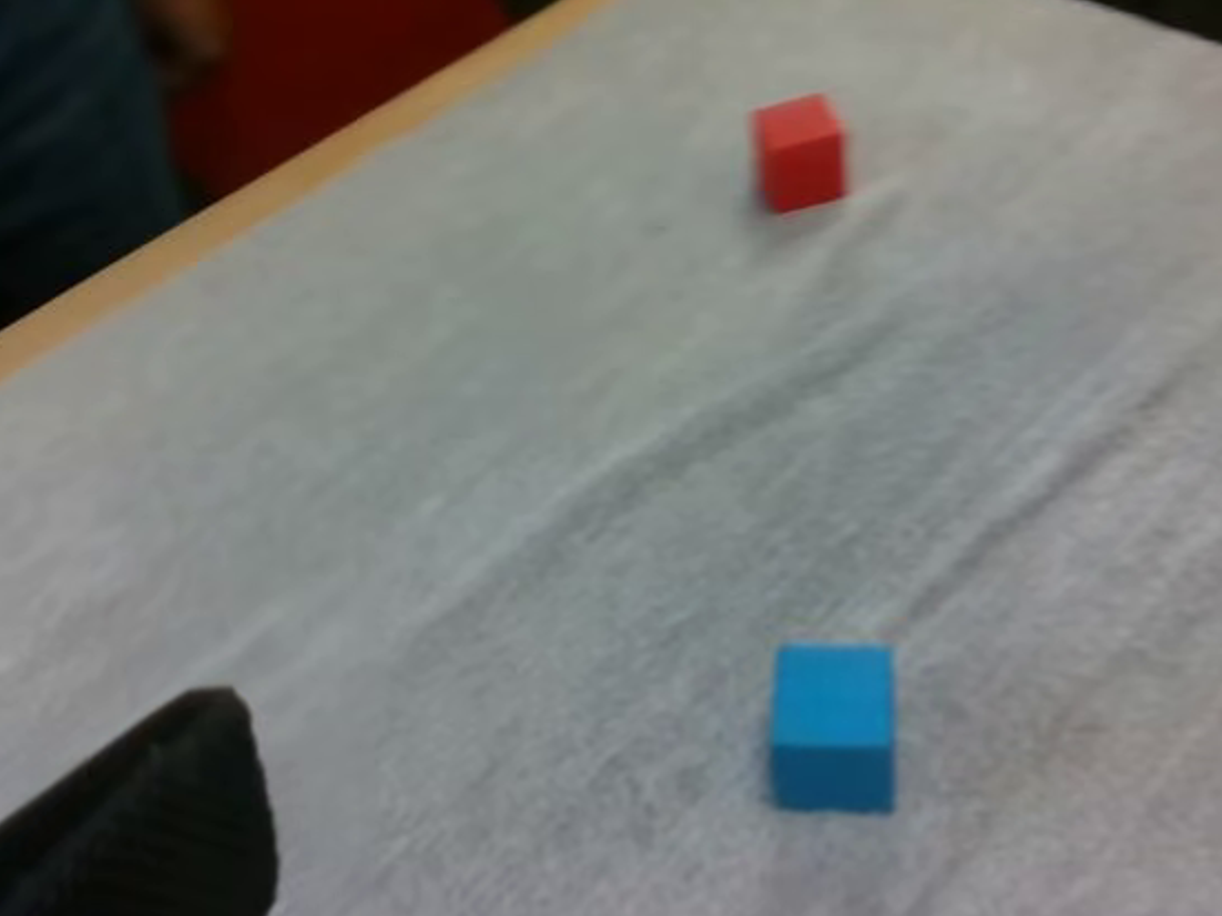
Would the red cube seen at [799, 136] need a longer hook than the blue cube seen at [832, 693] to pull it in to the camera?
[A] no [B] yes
[B]
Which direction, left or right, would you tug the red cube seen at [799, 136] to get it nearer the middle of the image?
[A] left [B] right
[A]
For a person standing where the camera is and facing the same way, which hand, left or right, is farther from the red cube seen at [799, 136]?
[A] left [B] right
[A]
